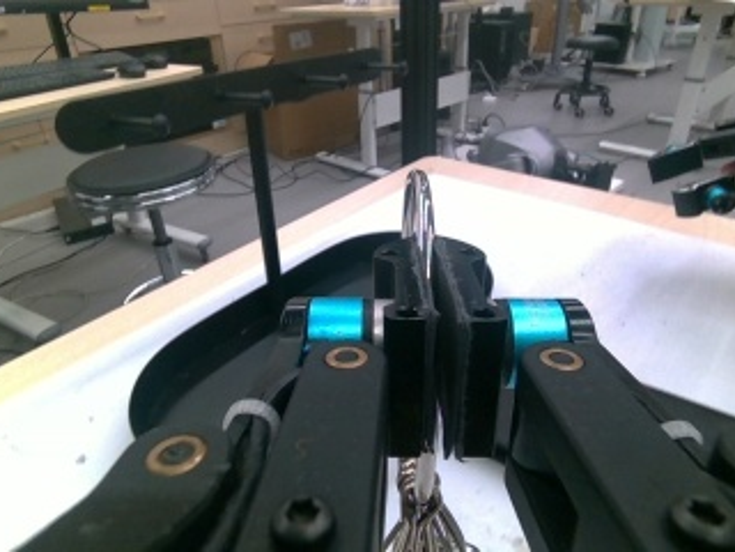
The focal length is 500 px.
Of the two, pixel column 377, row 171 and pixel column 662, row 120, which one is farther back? pixel column 662, row 120
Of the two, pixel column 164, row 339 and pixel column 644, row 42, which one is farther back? pixel column 644, row 42
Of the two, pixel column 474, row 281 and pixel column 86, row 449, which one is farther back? pixel column 86, row 449
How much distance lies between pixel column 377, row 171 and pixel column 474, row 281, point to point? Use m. approx. 2.349 m
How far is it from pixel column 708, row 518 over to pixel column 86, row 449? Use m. approx. 0.343 m
